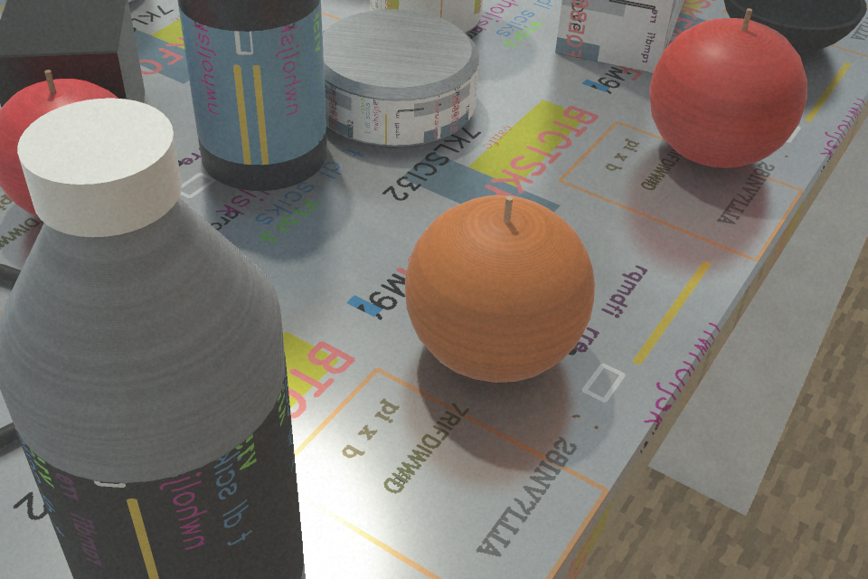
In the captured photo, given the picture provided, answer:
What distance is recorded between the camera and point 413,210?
18.19 inches

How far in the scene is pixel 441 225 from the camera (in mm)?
362

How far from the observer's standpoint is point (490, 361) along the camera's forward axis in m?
0.353

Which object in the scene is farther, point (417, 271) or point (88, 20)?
point (88, 20)

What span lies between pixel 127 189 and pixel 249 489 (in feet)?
0.285

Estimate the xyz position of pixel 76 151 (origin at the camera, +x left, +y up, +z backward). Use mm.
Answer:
(70, 27, -197)

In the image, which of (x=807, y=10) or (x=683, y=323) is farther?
(x=807, y=10)

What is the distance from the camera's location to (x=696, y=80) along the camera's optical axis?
455mm

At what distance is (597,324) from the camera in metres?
0.412

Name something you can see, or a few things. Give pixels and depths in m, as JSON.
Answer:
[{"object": "bottle", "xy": [146, 364], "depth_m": 0.210}, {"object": "can", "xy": [398, 78], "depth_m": 0.479}]

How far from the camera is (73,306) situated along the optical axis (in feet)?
0.677

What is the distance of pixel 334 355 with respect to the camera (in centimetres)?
39.4

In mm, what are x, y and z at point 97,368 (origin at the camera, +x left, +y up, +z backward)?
(70, -16, -209)

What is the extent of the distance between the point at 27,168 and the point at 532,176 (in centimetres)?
32.0

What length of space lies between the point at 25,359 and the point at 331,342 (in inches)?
7.51

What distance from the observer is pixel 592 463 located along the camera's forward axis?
360 millimetres

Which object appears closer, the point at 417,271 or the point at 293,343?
the point at 417,271

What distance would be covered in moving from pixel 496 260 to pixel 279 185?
6.31 inches
